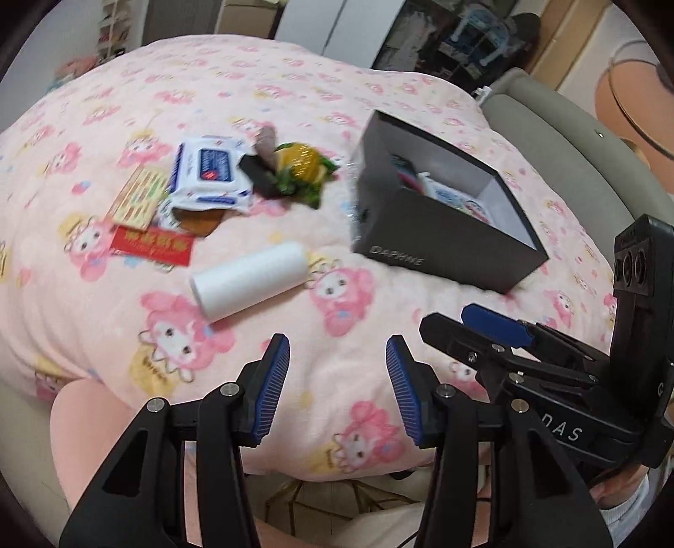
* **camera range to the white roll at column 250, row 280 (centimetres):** 20
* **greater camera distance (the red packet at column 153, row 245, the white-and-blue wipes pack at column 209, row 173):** white-and-blue wipes pack
